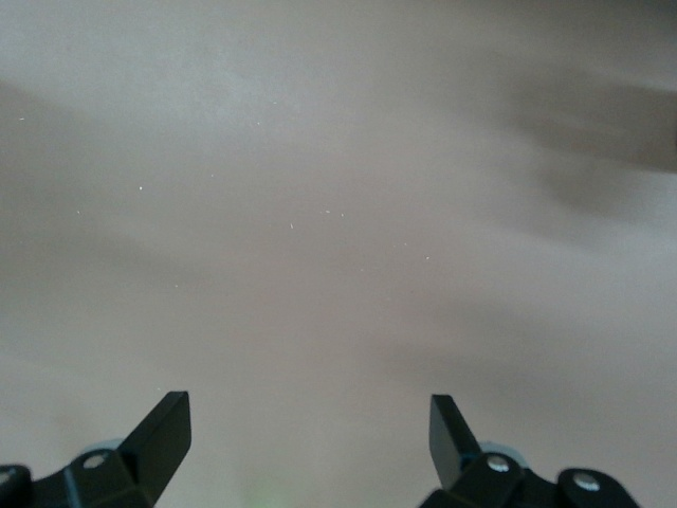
straight-line distance the surface at (392, 77) to the surface at (277, 61) (millimetres): 150
camera range to the surface at (528, 251) (millimetres): 552
lens-to-surface at (277, 61) distance (millimetres): 525
the surface at (197, 198) range from camera (millimetres): 568
the surface at (75, 478) distance from viewpoint (millimetres): 105
Euclidean the surface at (464, 174)–the surface at (519, 70) (millimetres): 142
spatial distance the surface at (528, 251) to the surface at (75, 478) (millimetres): 555
sensor-to-surface at (392, 77) distance (millimetres): 520
